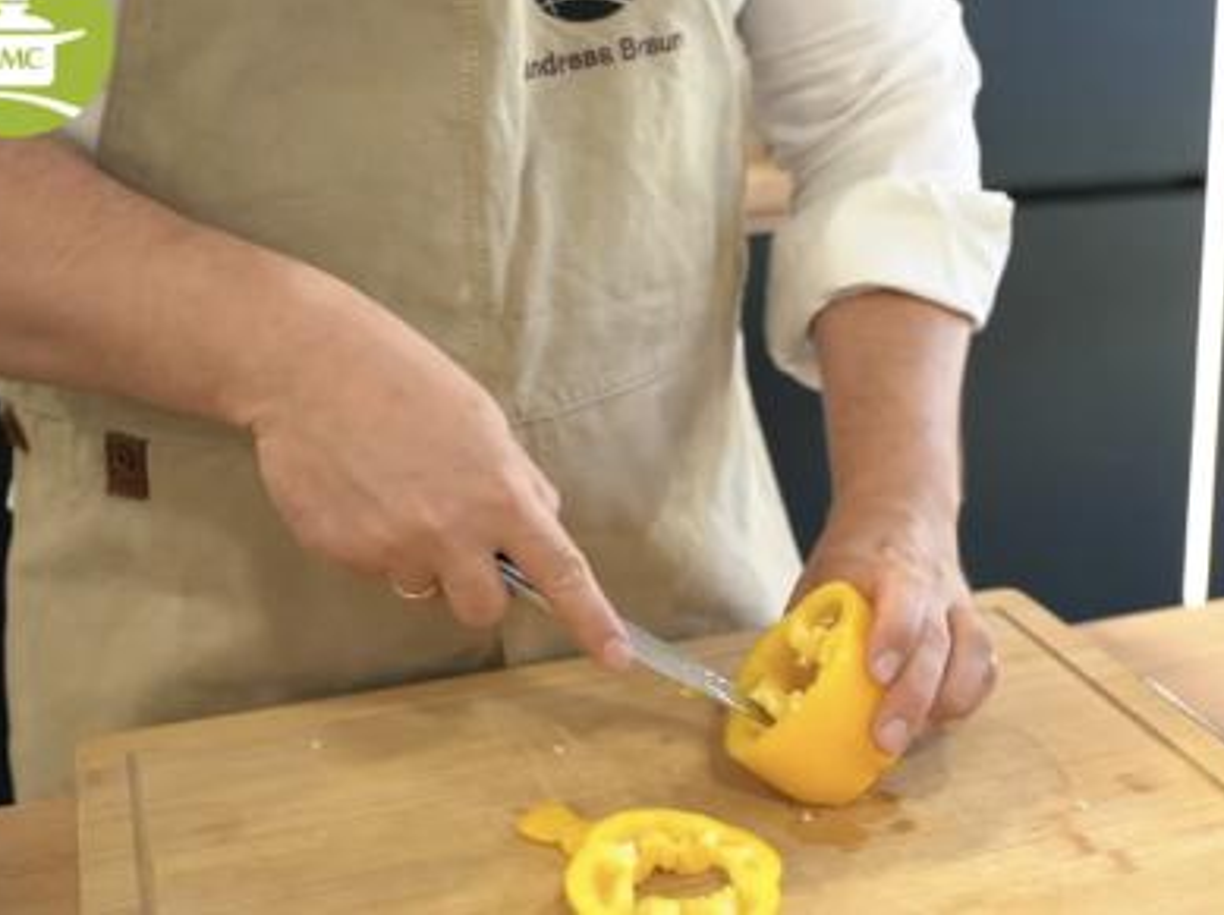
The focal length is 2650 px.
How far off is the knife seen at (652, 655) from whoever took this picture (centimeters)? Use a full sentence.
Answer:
In this image, the depth of the knife seen at (652, 655) is roughly 106.7 cm.
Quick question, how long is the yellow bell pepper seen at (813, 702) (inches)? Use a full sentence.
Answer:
Measured along its longest side, the yellow bell pepper seen at (813, 702) is about 3.3 in.
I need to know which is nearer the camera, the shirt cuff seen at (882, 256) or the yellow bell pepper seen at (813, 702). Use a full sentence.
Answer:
The shirt cuff seen at (882, 256) and the yellow bell pepper seen at (813, 702) differ in depth, and the closer of them is the yellow bell pepper.
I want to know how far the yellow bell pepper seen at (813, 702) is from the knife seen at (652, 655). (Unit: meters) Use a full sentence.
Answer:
A string stretched from the yellow bell pepper seen at (813, 702) to the knife seen at (652, 655) would measure 0.083 m.
